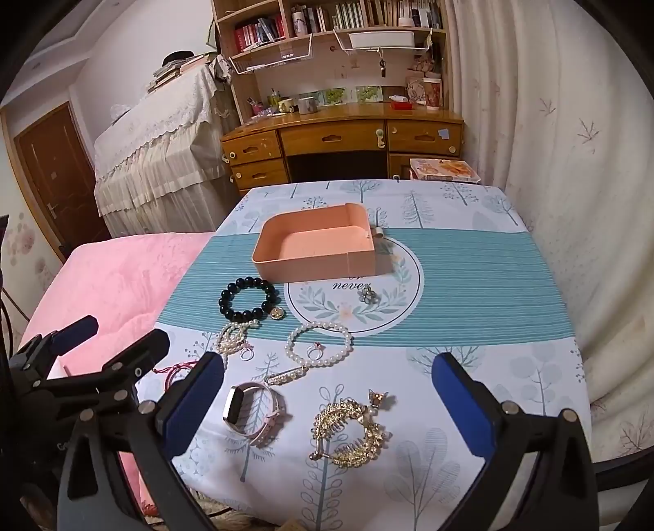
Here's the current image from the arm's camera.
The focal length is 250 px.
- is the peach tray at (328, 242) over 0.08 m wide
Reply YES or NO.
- YES.
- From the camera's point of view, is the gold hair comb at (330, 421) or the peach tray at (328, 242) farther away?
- Of the peach tray at (328, 242) and the gold hair comb at (330, 421), the more remote from the camera is the peach tray.
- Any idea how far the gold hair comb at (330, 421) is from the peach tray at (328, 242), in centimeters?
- The real-world distance between the gold hair comb at (330, 421) and the peach tray at (328, 242) is approximately 28.4 cm.
